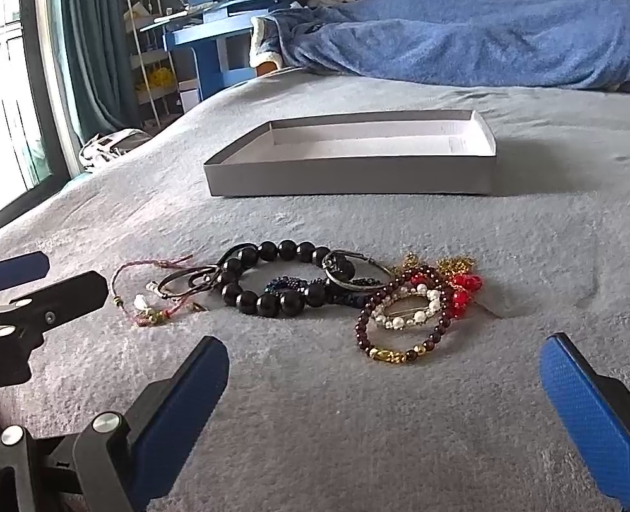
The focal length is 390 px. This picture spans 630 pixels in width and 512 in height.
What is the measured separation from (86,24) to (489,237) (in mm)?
2238

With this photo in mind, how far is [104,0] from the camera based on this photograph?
1.60 m

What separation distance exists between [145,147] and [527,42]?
102.2 cm

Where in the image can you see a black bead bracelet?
[291, 302]

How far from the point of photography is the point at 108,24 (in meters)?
1.69

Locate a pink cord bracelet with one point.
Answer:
(146, 293)

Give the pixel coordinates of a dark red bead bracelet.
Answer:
(404, 325)

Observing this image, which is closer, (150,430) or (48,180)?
(150,430)

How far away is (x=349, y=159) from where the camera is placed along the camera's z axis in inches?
13.33

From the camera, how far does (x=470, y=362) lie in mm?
173

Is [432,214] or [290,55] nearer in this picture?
[432,214]

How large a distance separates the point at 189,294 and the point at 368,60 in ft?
3.43

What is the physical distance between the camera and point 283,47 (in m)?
1.13

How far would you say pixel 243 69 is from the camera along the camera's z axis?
1937 mm

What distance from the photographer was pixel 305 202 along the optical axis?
0.36 metres

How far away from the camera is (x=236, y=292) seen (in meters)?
0.24

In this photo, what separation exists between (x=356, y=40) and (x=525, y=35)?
52.3 cm

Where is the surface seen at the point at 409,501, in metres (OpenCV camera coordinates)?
(0.031, 0.093, 0.122)

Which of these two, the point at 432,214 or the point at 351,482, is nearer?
the point at 351,482

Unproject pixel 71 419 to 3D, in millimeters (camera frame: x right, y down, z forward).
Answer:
(-140, 91, 172)
